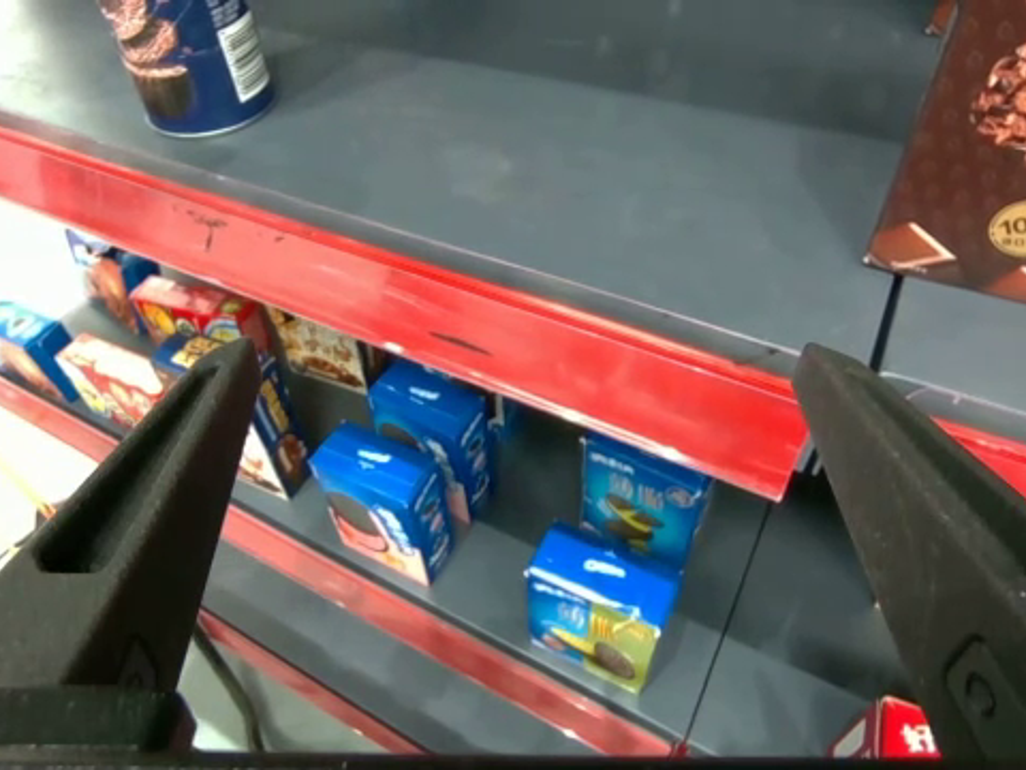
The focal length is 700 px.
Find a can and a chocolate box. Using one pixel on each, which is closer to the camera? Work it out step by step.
Can: at (189, 39), depth ≈ 31.8 cm
Chocolate box: at (1024, 221), depth ≈ 20.8 cm
Compare the depths: 20.8 < 31.8
Closer to the camera: chocolate box
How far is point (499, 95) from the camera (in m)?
0.36
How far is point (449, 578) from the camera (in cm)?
63.7
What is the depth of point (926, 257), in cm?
23.1
